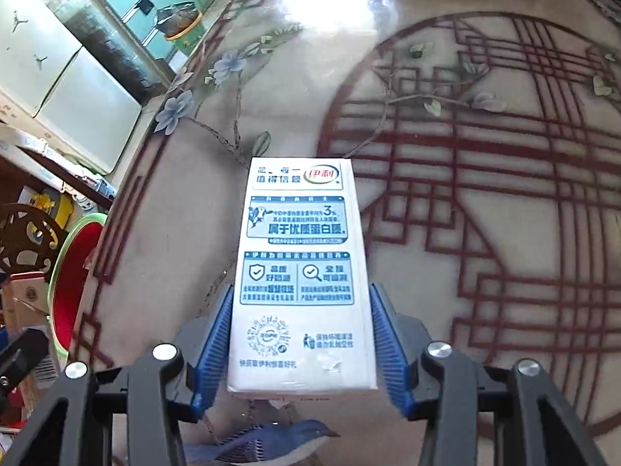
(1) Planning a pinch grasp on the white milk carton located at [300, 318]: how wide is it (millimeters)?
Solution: 50 millimeters.
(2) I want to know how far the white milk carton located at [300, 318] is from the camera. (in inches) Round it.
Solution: 4 inches.
